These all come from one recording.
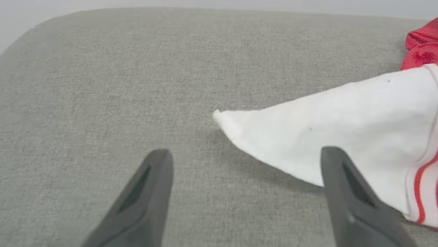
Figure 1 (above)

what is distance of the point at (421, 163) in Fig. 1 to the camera 19.0 cm
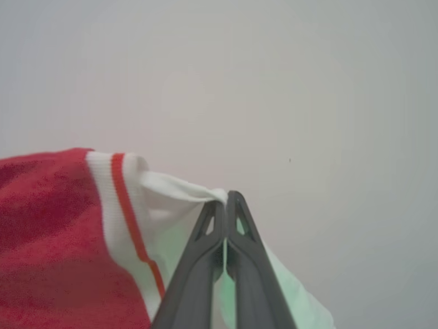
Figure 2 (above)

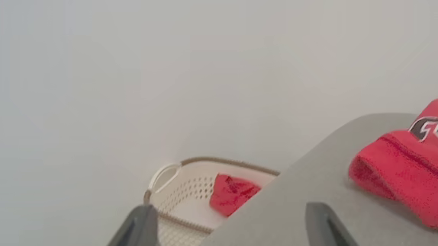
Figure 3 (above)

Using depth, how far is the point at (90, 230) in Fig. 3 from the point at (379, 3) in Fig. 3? 79.2 cm
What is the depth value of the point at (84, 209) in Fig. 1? 22.1 cm
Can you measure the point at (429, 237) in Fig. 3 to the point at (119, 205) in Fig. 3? 73.7 cm
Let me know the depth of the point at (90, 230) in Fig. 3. 87.3 cm
